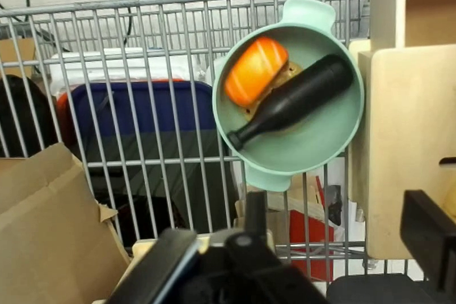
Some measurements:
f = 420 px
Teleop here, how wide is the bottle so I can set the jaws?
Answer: 32 millimeters.
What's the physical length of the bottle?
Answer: 111 millimeters.
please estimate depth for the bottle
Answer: 326 millimeters.
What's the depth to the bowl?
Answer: 356 millimeters.
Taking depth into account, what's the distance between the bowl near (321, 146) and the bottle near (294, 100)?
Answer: 52 millimeters.
